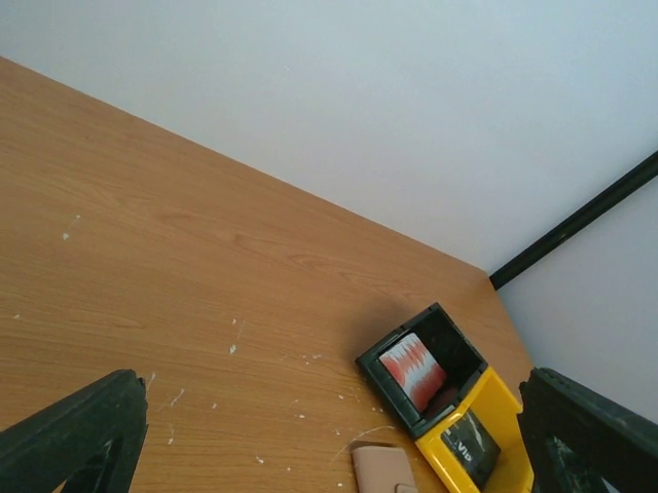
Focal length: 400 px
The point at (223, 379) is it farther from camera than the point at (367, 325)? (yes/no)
no
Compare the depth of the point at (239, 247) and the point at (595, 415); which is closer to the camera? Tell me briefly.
The point at (595, 415) is nearer the lens.
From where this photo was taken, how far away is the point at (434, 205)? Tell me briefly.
Roughly 85.8 centimetres from the viewpoint.
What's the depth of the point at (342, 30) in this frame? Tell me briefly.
Depth: 58.3 centimetres.
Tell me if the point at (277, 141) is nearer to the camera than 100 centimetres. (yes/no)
yes
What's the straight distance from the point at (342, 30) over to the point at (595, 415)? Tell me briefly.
Estimated: 62.0 centimetres.
